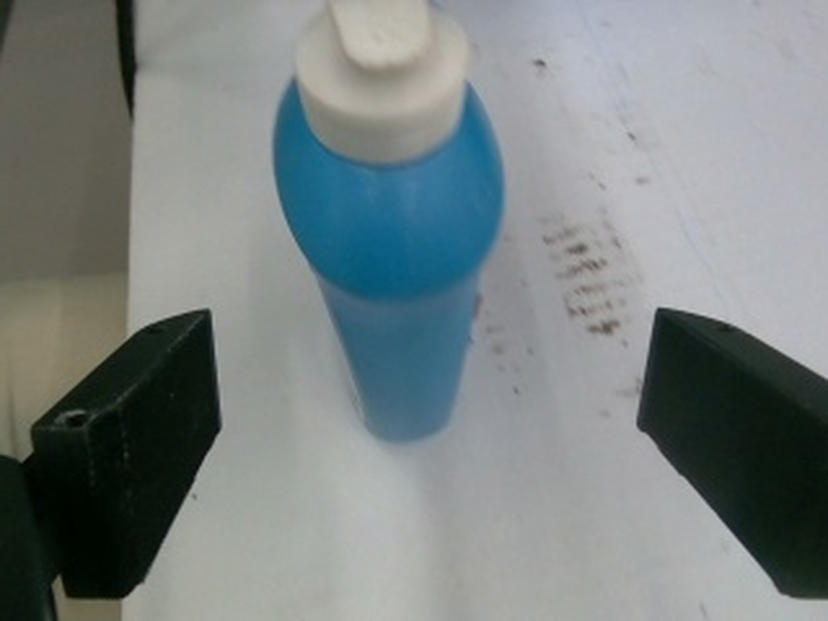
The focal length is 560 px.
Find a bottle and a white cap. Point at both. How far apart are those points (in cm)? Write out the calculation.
Bottle: pixel (386, 153), depth: about 10.4 cm
White cap: pixel (384, 50), depth: about 9.2 cm
Offset across the image: about 1.4 cm
Depth offset = 10.4 - 9.2 = 1.2 cm
Straight-line distance = sqrt(offset across the image^2 + depth offset^2) = sqrt(1.4^2 + 1.2^2) = 1.8 cm
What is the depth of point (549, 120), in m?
0.33
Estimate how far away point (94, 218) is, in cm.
106.7
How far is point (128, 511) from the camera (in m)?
0.07
